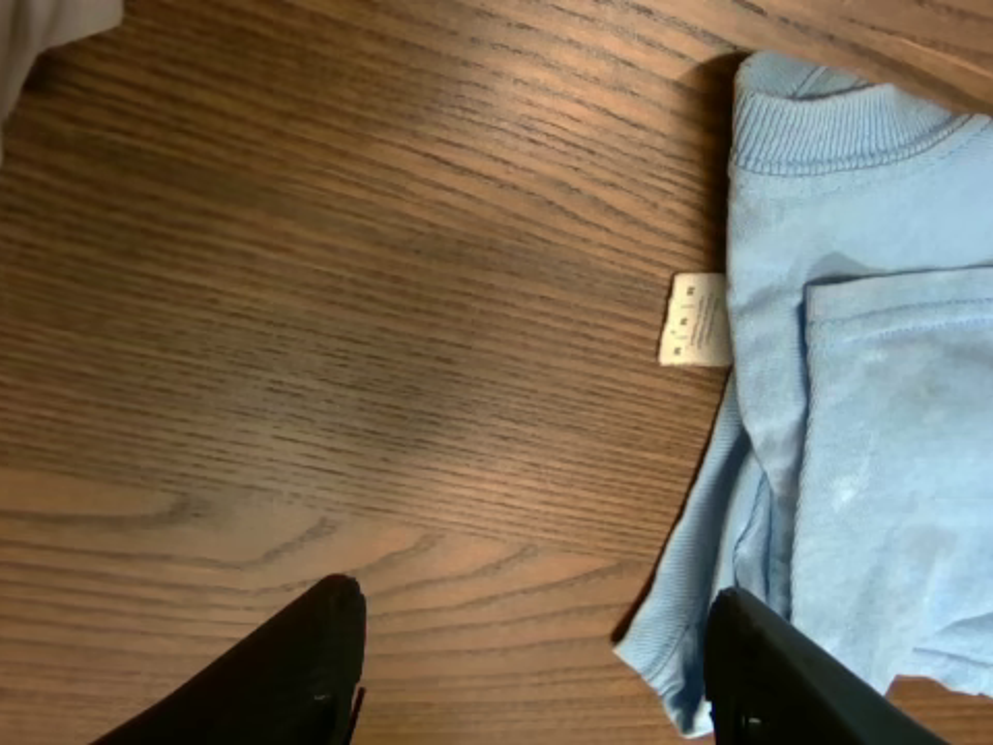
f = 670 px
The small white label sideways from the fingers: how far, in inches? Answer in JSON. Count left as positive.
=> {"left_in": -1.7}
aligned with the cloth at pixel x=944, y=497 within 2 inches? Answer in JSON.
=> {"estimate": false}
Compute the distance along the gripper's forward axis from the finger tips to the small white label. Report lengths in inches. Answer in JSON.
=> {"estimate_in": 4.0}
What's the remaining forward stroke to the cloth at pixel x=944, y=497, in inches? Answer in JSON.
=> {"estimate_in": 3.6}
